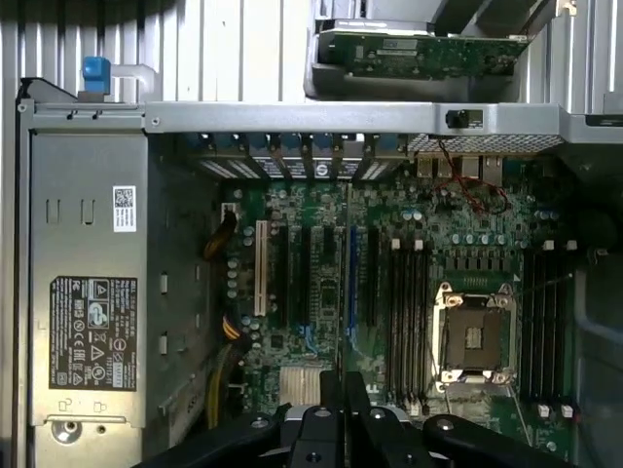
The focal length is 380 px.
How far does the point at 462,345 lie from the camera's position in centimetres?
35.6

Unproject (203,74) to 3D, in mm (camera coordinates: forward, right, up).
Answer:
(379, -106, 163)

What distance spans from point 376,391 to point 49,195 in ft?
1.00

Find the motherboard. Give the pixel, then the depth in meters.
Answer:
(311, 283), 0.361 meters

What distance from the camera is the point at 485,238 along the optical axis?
1.142 feet

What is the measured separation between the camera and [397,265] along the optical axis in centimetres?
35.5

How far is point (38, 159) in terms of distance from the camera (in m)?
0.21

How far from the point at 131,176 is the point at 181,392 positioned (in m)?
0.16

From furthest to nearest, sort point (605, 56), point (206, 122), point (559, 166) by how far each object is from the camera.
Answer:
point (605, 56)
point (559, 166)
point (206, 122)

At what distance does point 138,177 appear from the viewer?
0.699ft

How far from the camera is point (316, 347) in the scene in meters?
0.36

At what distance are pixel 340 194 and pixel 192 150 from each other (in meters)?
0.15

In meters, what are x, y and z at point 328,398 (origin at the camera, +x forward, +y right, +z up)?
(0.125, 0.006, -0.052)

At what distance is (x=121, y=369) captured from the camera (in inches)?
8.42

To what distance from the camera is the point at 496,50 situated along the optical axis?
29.7cm

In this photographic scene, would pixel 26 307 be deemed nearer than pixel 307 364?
Yes

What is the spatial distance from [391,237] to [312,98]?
0.511 feet
